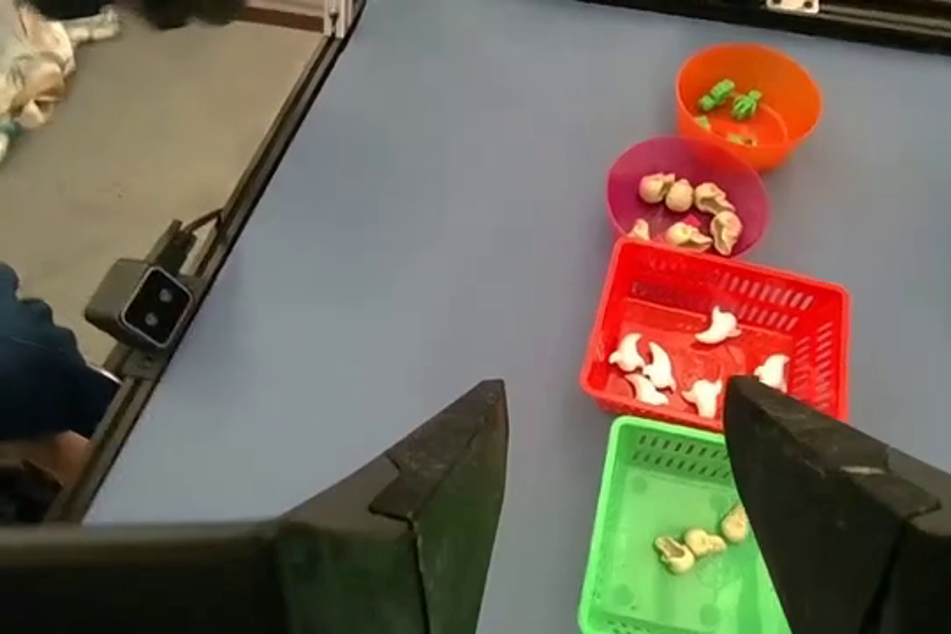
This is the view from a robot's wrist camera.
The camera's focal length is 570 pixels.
To slide the green basket at (670, 493) toward the centre of the photo, which side of it should I push, right or left? right
In photo terms, if a rope tied to the pink bowl at (696, 159) is pulled rightwards, does the pink bowl at (696, 159) move toward the centre or away from the centre? away from the centre
